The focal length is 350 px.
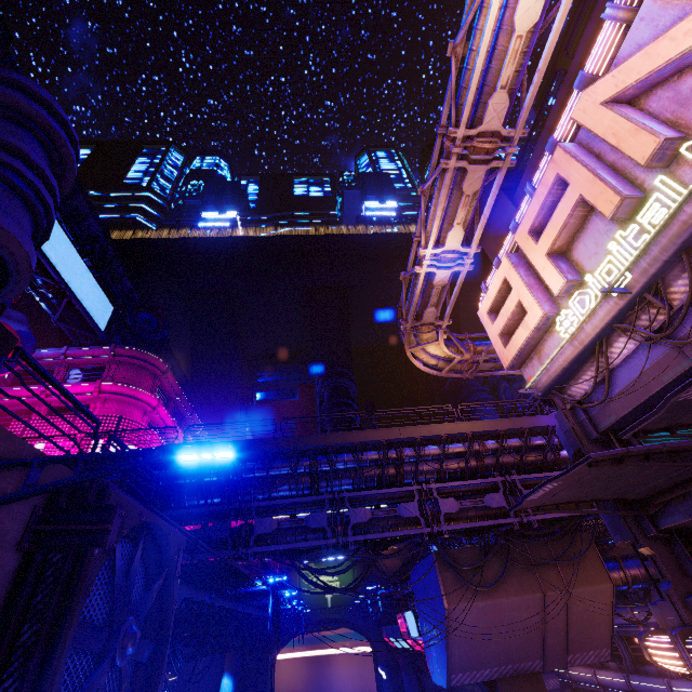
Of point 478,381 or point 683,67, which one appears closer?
point 683,67

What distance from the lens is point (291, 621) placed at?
4334 centimetres

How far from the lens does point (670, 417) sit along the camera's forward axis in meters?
5.74

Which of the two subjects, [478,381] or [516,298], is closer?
[516,298]

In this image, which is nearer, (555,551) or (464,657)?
(464,657)

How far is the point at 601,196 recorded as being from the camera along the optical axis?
926 centimetres

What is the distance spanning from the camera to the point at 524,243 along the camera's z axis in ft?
41.3

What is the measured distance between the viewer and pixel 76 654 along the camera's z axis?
5.37m

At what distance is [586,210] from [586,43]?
9121 millimetres

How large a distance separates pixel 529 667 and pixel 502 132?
1089 inches

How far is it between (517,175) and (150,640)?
943 inches

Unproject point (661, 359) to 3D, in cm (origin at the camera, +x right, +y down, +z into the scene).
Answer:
(880, 38, 966)

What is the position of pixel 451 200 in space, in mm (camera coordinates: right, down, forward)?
(4673, -6446, 15336)

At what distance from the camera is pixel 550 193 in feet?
36.9

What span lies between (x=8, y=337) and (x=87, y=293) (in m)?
32.3

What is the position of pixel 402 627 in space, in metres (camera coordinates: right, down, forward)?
(4.79, 23.79, 29.22)

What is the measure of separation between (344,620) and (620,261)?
53.4 metres

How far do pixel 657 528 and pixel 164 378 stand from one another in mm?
43089

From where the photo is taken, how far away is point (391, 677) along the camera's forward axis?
40500mm

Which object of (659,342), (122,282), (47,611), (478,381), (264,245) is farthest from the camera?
(264,245)

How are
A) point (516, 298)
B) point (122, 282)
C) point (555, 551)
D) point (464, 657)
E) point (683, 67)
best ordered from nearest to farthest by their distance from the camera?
point (683, 67), point (516, 298), point (464, 657), point (555, 551), point (122, 282)

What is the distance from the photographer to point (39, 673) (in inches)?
172

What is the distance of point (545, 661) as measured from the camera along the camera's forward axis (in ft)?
65.5
